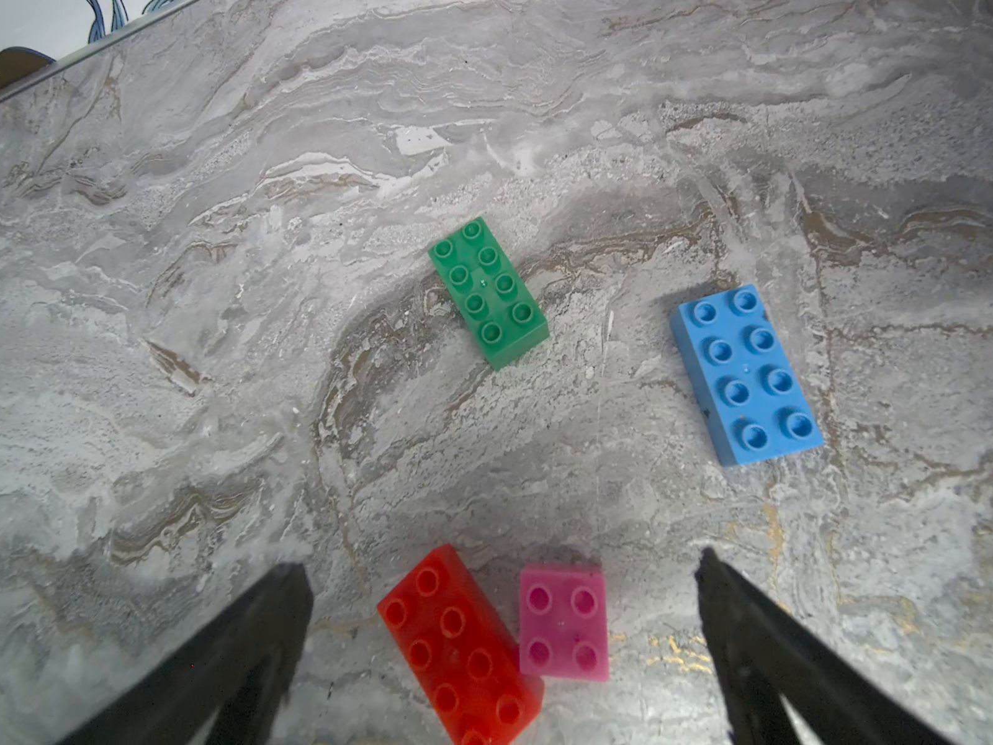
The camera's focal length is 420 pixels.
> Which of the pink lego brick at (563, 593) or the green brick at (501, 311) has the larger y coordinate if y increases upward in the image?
the green brick
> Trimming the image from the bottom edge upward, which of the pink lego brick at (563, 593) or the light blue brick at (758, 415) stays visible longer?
the light blue brick
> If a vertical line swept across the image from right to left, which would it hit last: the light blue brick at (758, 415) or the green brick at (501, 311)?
the green brick
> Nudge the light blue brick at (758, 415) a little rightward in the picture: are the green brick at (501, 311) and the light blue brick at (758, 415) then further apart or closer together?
further apart
